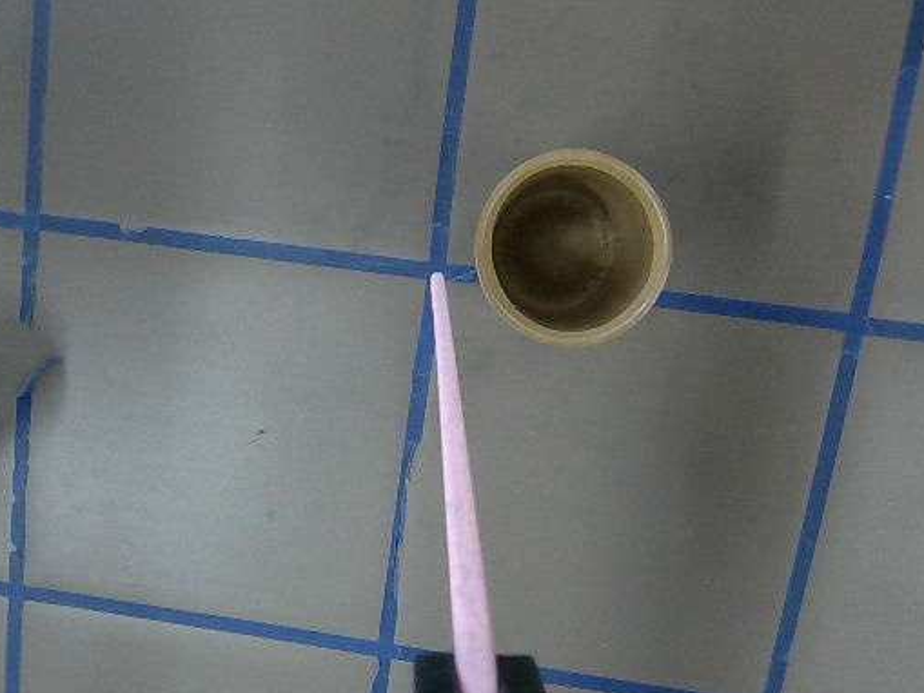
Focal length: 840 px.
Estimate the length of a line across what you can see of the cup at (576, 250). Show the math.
Physical size ≈ 8.2 cm
Edges: (505, 179), (642, 316)
Apparent size = sqrt((642 - 505)^2 + (316 - 179)^2) = 194 px
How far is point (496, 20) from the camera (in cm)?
46.1
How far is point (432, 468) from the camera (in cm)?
51.0
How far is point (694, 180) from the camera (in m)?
0.47
